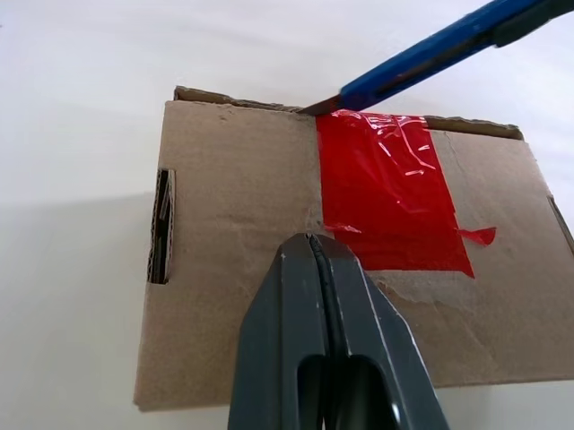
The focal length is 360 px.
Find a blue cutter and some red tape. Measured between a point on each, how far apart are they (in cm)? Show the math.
Blue cutter: pixel (421, 54), depth ≈ 10.9 cm
Red tape: pixel (390, 192), depth ≈ 11.6 cm
Offset in the image plane ≈ 4.3 cm
Depth offset = 11.6 − 10.9 = 0.7 cm
Distance = √(offset in the image plane² + depth offset²) = √(4.3² + 0.7²) = 4.4 cm
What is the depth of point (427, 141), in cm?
12.8
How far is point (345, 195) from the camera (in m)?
0.11
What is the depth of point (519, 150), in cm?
14.1
